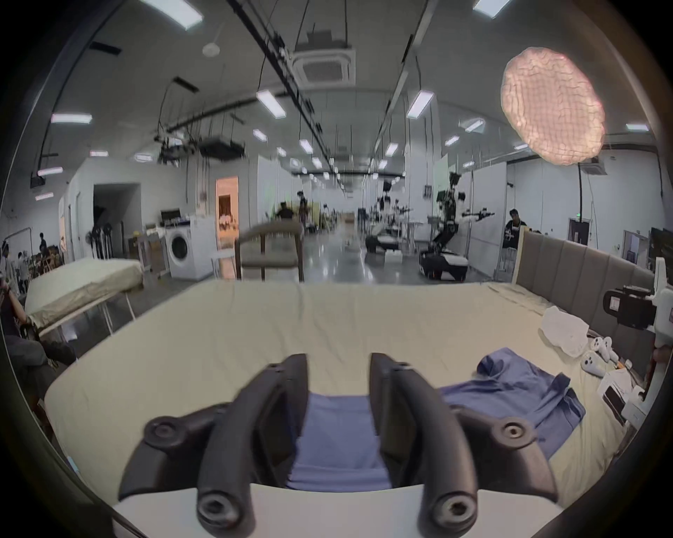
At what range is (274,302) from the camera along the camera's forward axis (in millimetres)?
794

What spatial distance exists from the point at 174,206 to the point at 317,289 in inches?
311.87

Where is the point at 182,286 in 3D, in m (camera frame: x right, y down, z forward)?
(-2.001, 0.224, 2.074)

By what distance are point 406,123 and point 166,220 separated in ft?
28.57

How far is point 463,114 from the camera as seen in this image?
15.134 ft

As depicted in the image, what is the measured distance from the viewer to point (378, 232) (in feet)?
13.74

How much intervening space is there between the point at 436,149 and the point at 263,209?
6.33 m

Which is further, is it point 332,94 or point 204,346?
point 332,94

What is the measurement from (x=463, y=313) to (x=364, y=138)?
8540 mm

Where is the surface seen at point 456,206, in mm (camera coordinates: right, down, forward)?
(1581, -827, 2231)

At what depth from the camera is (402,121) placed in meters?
5.44

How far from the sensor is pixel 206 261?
8.174 feet

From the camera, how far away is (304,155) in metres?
7.18

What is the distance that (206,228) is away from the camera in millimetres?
2430

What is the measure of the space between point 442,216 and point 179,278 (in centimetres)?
406.1

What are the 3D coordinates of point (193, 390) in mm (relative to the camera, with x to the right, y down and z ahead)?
(-327, 277, 319)

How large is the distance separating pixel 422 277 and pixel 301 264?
1.86 m

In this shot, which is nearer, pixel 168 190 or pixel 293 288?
pixel 293 288

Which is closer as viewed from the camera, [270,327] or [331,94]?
[270,327]

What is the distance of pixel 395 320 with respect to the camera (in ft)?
2.21

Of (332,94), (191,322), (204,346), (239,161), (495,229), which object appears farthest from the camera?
(239,161)

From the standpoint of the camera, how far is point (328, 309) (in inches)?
29.83

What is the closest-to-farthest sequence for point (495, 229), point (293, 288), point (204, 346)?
point (204, 346)
point (293, 288)
point (495, 229)
